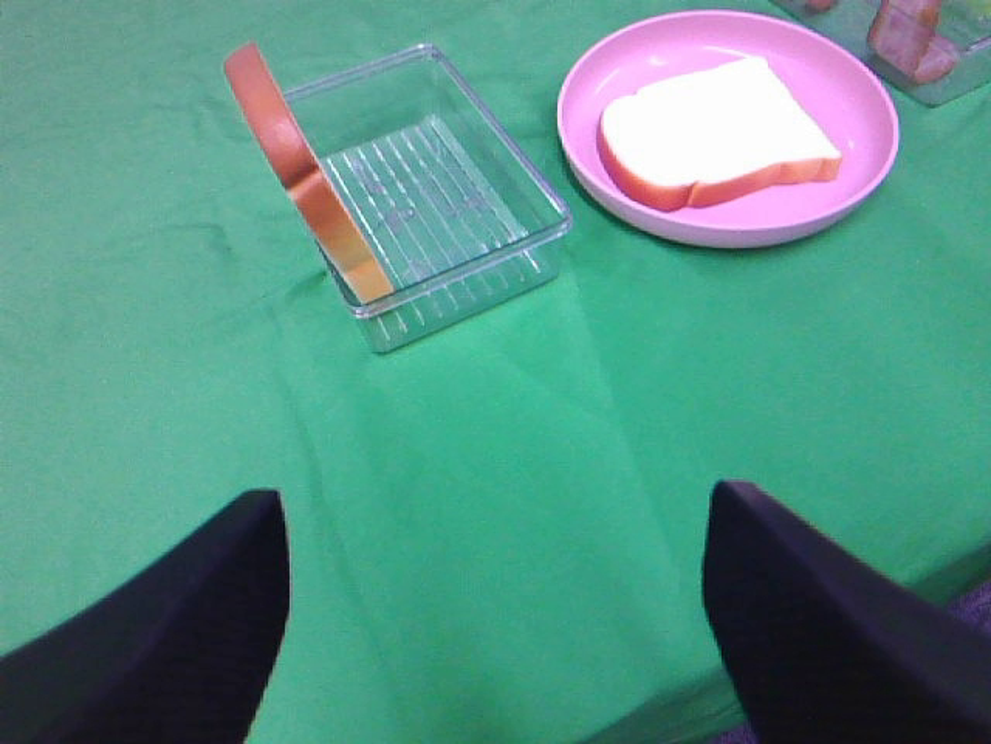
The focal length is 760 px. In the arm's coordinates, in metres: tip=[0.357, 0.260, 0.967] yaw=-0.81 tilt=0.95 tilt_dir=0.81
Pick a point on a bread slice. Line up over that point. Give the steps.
Bread slice: at (706, 138)
Going straight down, the gripper lands at: (513, 729)
Gap right in the picture: about 0.124 m
Gap up in the picture: about 0.329 m
Picture right, in the arm's axes = (cos(yaw), sin(yaw)) = (cos(-0.81), sin(-0.81)) = (0.689, -0.724)
Picture up, in the arm's axes = (-sin(yaw), cos(yaw)) = (0.724, 0.689)
Move = gap right * picture right + gap up * picture up = 0.124 * (0.689, -0.724) + 0.329 * (0.724, 0.689) = (0.324, 0.137) m
New position = tip + move = (0.357, 0.260) + (0.324, 0.137) = (0.681, 0.397) m
Length of the move = sqrt(0.324^2 + 0.137^2) = 0.352 m
Already lined up (within 0.02 m)? 0.352 >= 0.02, so no
